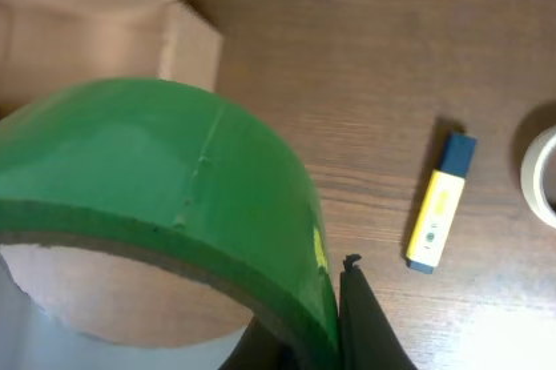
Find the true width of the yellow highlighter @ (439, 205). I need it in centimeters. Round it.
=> That'd be about 3 cm.
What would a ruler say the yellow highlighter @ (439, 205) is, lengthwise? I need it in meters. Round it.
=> Roughly 0.11 m at its longest.
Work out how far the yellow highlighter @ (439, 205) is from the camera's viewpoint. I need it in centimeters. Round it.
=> The camera is 35 cm from the yellow highlighter @ (439, 205).
